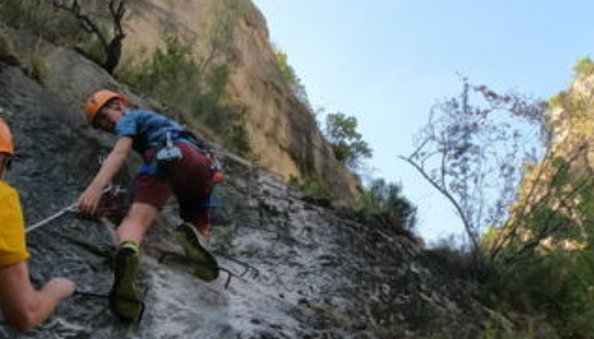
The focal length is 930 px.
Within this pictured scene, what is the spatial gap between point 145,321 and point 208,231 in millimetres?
1838

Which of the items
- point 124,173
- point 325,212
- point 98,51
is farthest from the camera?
point 98,51

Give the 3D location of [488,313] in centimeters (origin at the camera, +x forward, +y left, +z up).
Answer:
(827, -164, -126)

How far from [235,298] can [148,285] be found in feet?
1.87

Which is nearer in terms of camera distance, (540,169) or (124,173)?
(124,173)

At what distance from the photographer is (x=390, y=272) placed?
26.0ft

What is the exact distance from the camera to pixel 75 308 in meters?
4.85

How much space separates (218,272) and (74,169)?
1.29m

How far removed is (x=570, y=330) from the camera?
8.62m

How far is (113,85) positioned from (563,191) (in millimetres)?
4717

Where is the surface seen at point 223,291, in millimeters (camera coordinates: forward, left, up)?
(5733, 454, -756)

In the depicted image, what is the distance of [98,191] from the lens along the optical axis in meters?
5.50

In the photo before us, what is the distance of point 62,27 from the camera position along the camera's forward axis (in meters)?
9.83

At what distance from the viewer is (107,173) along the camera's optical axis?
566 centimetres

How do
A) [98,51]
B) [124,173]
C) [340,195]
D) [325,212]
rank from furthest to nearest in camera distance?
[340,195], [98,51], [325,212], [124,173]

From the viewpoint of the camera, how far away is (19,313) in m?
3.63

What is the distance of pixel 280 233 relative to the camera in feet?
25.2

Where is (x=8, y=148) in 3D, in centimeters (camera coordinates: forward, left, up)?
(394, 125, 9)

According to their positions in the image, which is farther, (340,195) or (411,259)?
(340,195)

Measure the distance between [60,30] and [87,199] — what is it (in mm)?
4687

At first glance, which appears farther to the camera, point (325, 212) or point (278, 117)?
point (278, 117)

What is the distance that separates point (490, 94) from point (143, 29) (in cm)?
601
